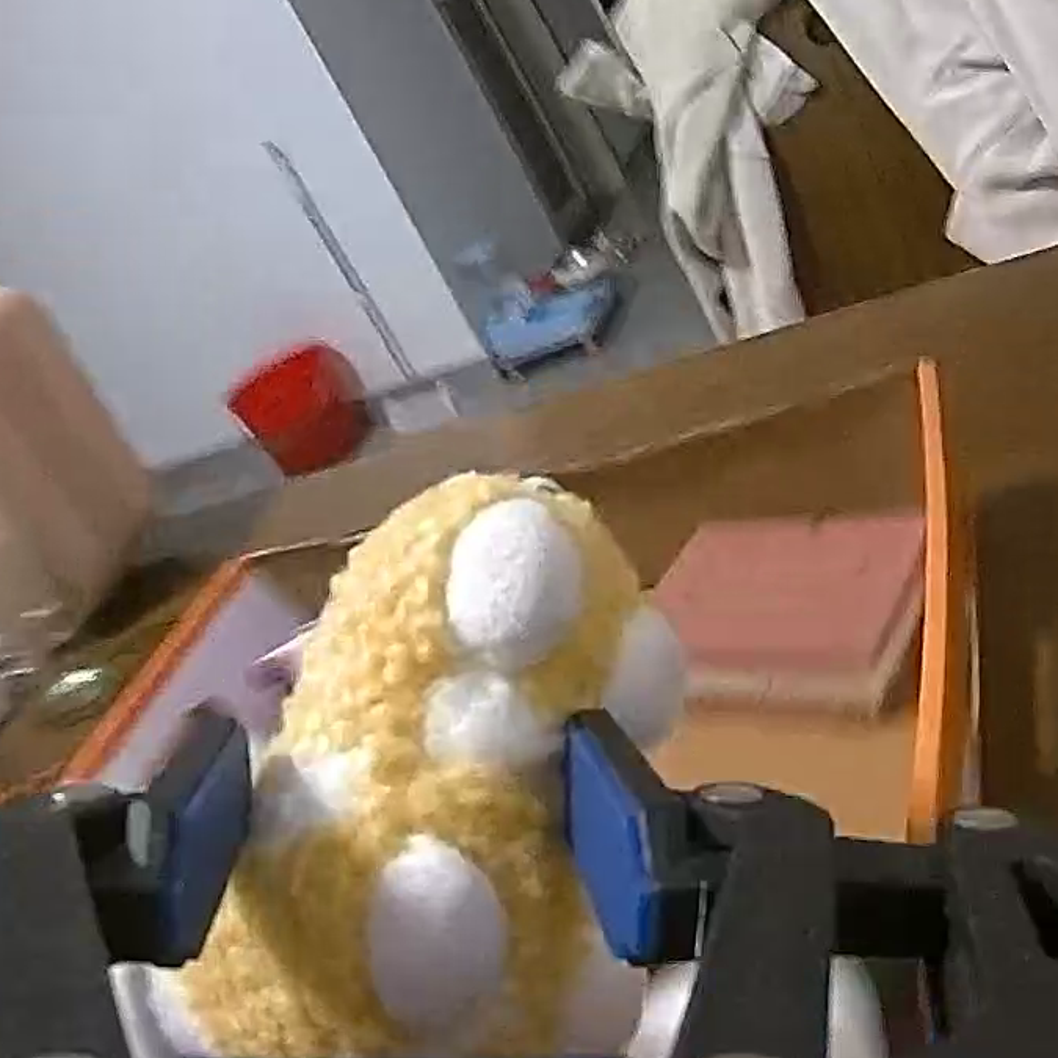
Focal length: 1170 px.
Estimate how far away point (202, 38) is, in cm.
282.4
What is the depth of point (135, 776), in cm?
45.1
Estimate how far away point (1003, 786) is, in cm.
29.4
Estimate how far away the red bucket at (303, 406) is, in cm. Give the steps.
Actual span ≈ 33.4 cm
Edge pixels: (254, 441), (359, 379)
Span in the image = √((359 − 254)² + (441 − 379)²) = 122 px
Depth = focal length × actual span ÷ span in the image = 1170 × 33.4 ÷ 122 = 320.3 cm
